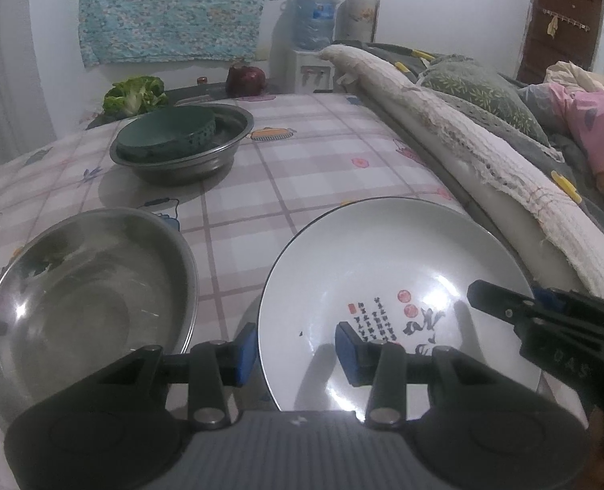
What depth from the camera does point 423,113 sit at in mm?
416

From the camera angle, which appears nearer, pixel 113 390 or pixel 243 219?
pixel 113 390

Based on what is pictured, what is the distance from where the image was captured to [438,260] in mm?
198

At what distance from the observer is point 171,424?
0.052 metres

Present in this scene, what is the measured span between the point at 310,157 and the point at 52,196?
346mm

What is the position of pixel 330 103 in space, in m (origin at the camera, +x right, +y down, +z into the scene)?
(0.053, -0.264, 0.511)

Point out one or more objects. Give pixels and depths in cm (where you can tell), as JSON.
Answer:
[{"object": "green bowl", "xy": [167, 134]}, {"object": "worktop", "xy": [295, 174], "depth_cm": 32.3}]

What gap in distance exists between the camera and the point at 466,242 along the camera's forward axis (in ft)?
0.633

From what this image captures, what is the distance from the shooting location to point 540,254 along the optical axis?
0.236 meters

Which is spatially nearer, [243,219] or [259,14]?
[243,219]

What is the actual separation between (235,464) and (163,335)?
0.159 meters

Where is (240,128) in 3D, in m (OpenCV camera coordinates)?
(-0.069, -0.133, 0.317)

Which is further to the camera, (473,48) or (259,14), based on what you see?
(473,48)

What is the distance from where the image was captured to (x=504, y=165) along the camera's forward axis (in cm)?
30.3

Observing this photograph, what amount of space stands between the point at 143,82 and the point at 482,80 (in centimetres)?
75.5

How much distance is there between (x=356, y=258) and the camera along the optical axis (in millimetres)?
197

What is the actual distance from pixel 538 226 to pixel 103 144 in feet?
1.964

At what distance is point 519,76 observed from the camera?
205.7cm
